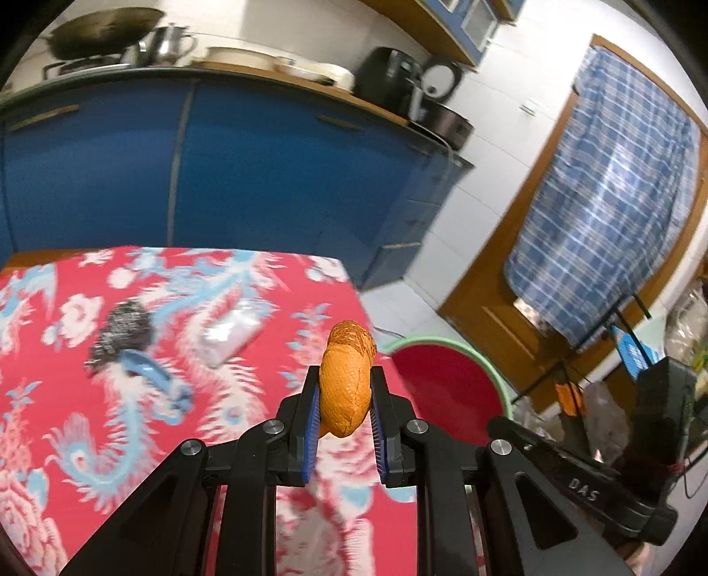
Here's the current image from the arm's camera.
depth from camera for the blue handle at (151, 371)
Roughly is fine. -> 7 in
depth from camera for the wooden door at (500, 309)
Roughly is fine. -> 49 in
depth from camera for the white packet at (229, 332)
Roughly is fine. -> 9 in
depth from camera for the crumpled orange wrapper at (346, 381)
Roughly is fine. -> 4 in
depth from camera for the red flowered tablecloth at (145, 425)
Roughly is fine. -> 6 in
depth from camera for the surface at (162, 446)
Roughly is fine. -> 6 in
